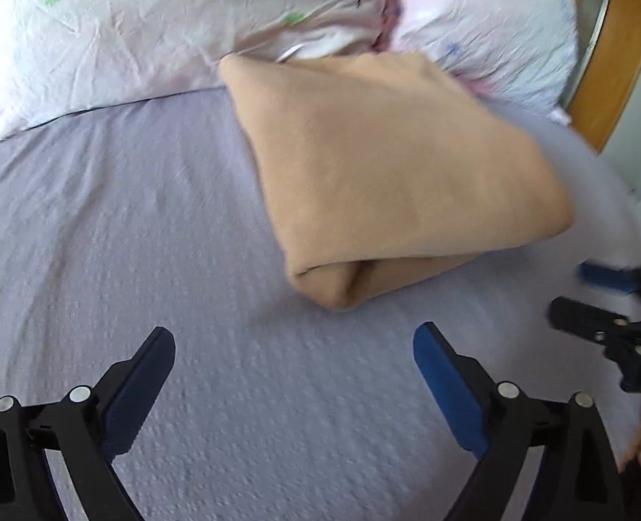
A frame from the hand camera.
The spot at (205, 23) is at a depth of 20.8 cm.
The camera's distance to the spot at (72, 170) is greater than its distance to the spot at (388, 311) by 2.7 cm.
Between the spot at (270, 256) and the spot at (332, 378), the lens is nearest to the spot at (332, 378).
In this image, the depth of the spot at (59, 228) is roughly 14.8 cm.
